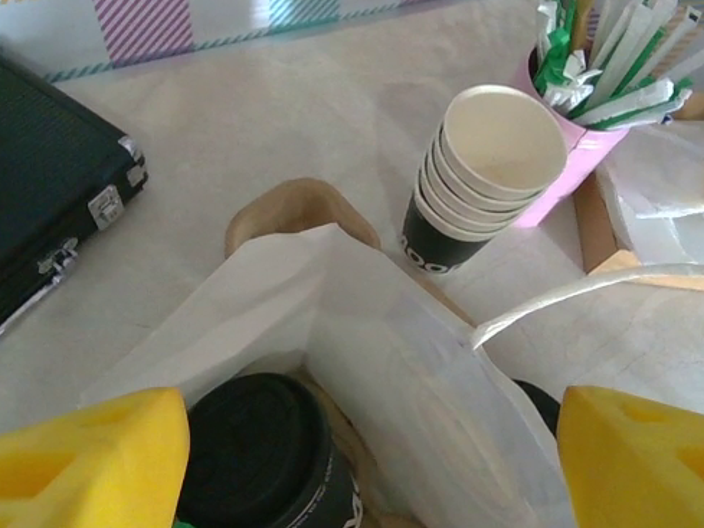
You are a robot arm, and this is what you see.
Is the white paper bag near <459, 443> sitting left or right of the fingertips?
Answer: right
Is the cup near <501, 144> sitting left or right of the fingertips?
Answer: right
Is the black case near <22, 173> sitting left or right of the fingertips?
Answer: left
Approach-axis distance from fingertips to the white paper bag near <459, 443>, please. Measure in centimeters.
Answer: 13 centimeters
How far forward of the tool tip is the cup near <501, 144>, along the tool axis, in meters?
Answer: 0.31 meters
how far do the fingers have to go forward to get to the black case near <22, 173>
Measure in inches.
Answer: 13 inches
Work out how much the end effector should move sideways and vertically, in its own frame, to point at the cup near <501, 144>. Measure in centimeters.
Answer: right: 10 centimeters, then down: 7 centimeters
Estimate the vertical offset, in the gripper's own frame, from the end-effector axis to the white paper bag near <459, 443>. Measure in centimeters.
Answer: down: 15 centimeters
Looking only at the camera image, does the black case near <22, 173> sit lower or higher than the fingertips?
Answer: higher
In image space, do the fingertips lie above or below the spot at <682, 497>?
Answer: above
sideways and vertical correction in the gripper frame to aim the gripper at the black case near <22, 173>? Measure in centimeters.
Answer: left: 26 centimeters, then down: 9 centimeters
